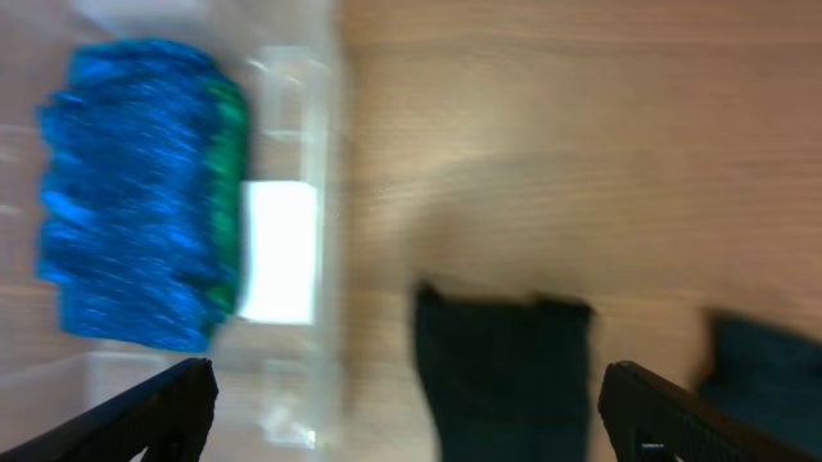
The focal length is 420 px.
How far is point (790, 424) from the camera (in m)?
0.318
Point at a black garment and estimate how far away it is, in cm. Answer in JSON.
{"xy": [501, 350], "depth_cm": 35.4}
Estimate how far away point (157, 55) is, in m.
0.335
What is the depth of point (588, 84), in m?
0.349
